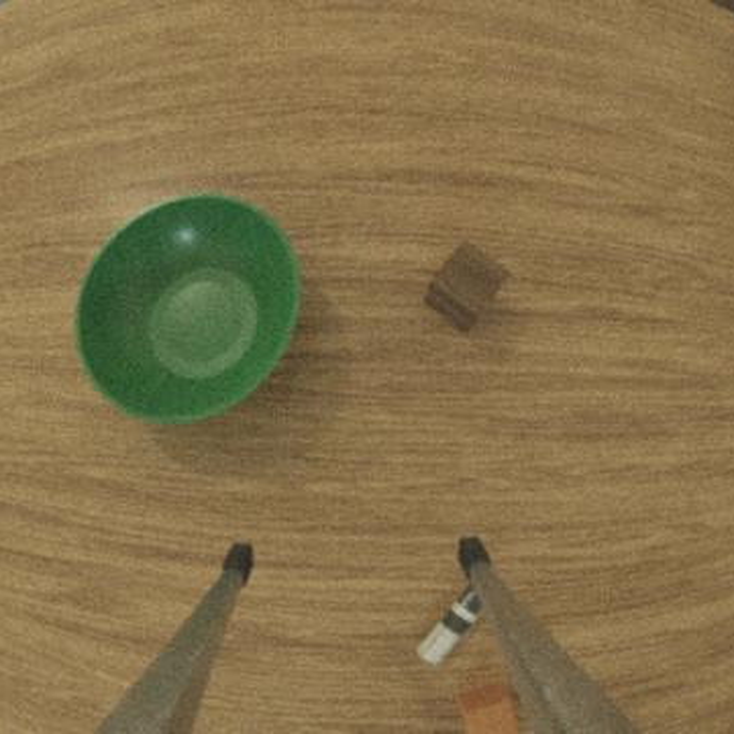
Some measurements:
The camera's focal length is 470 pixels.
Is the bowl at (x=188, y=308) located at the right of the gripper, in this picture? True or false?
False.
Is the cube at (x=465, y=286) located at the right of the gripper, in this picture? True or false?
True.
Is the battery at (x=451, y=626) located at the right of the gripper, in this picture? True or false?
True.
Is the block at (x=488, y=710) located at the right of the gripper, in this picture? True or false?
True.
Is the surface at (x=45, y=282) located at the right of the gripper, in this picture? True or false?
False.
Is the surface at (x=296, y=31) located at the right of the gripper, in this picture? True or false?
False.
